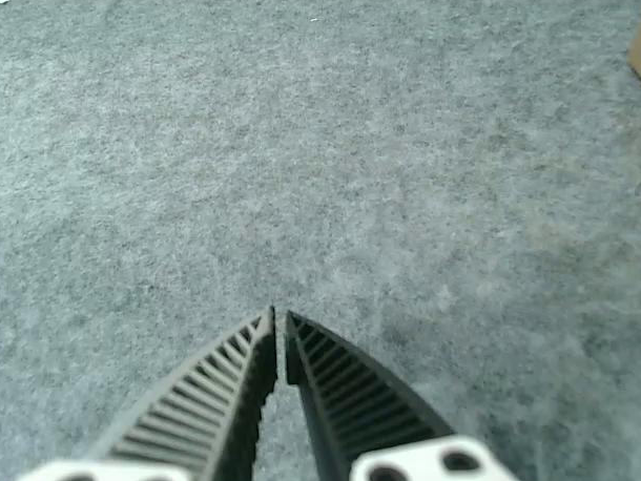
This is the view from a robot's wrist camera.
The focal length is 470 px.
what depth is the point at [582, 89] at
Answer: It's 22.5 centimeters away.
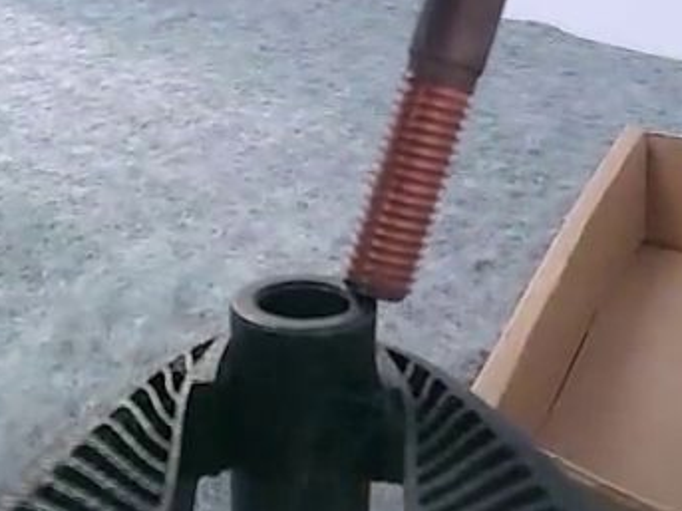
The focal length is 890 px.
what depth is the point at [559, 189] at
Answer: It's 34.0 centimeters away.
